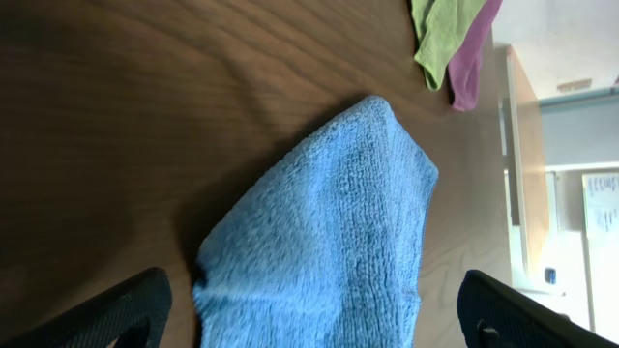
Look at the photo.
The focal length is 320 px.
Prompt: What distance along the pointing axis separates the jaws from the lime-green cloth @ 443,17? Measure in mm. Number only.
Response: 371

Prompt: How should I move, left or right, to get my gripper in line with the lime-green cloth @ 443,17?
Response: right

Prompt: How far forward of the tool tip is the blue cloth @ 310,252, along the tool axis? Measure in mm. Number only.
Response: 62

